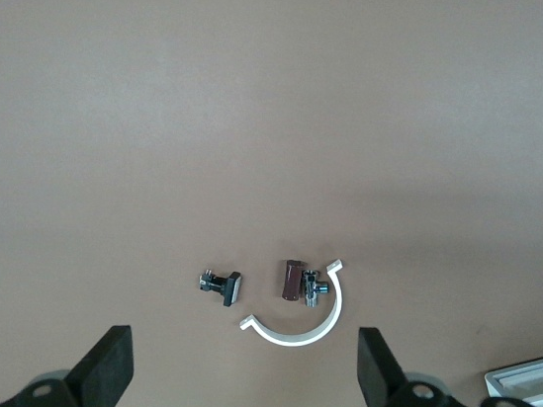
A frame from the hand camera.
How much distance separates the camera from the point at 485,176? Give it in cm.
about 60.5 centimeters
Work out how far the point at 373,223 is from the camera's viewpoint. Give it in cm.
about 62.3 centimeters
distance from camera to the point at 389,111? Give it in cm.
about 59.4 centimeters
